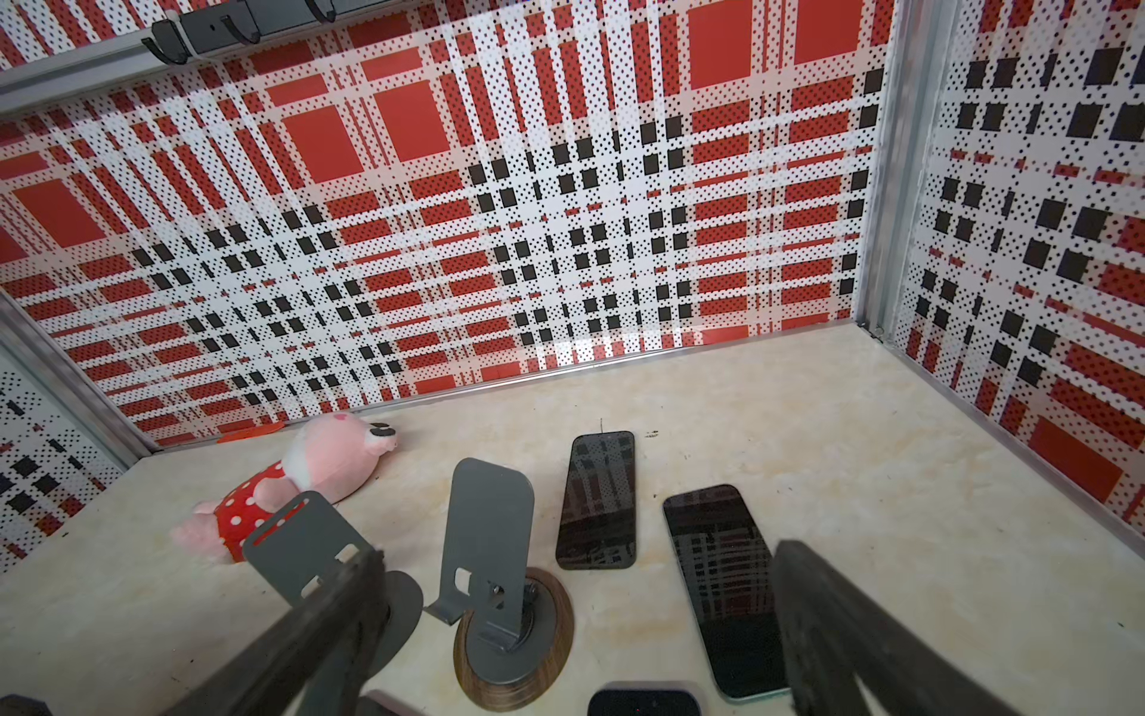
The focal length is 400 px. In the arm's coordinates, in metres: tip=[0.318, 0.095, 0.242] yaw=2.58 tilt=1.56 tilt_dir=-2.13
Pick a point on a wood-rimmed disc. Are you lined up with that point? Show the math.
Wood-rimmed disc: pixel (479, 687)
Spot straight below the gripper: below the picture
Offset right in the picture ~ -0.116 m
Offset up in the picture ~ 0.087 m
Picture right, in the arm's axes = (cos(yaw), sin(yaw)) = (cos(2.58), sin(2.58)) = (-0.846, 0.533)
Picture up, in the arm's axes = (-sin(yaw), cos(yaw)) = (-0.533, -0.846)
Move = offset right * picture right + offset up * picture up = -0.116 * (-0.846, 0.533) + 0.087 * (-0.533, -0.846) = (0.052, -0.135) m
Target = tip + move = (0.318, 0.095) + (0.052, -0.135) = (0.370, -0.040) m
Length of the move = sqrt(0.052**2 + (-0.135)**2) = 0.145 m
Lined up (within 0.02 m)? 0.145 >= 0.02, so no
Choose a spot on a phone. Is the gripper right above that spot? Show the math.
Phone: pixel (598, 513)
Spot straight below the gripper: below the picture
Offset right in the picture ~ -0.023 m
Offset up in the picture ~ 0.210 m
Picture right, in the arm's axes = (cos(yaw), sin(yaw)) = (cos(2.58), sin(2.58)) = (-0.846, 0.533)
Picture up, in the arm's axes = (-sin(yaw), cos(yaw)) = (-0.533, -0.846)
Move = offset right * picture right + offset up * picture up = -0.023 * (-0.846, 0.533) + 0.210 * (-0.533, -0.846) = (-0.092, -0.190) m
Target = tip + move = (0.318, 0.095) + (-0.092, -0.190) = (0.226, -0.095) m
Length of the move = sqrt((-0.092)**2 + (-0.190)**2) = 0.211 m
Lined up (within 0.02 m)? 0.211 >= 0.02, so no
